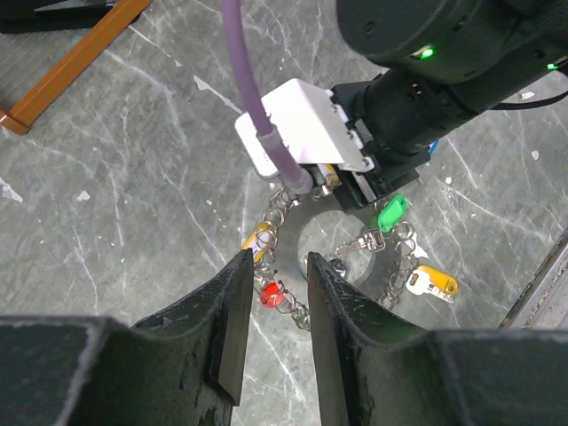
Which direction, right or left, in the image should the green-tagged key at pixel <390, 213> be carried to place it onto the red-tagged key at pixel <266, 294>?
left
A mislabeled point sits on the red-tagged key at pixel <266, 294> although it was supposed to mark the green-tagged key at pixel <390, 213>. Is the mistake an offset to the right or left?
left
